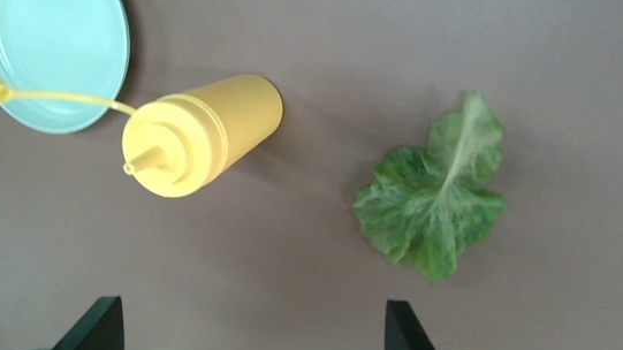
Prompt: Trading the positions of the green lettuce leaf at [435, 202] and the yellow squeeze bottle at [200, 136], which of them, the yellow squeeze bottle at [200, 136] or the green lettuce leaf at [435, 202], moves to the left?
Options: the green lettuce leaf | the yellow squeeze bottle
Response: the green lettuce leaf

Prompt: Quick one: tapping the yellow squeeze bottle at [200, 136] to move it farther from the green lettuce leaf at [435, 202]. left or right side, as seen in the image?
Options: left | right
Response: right

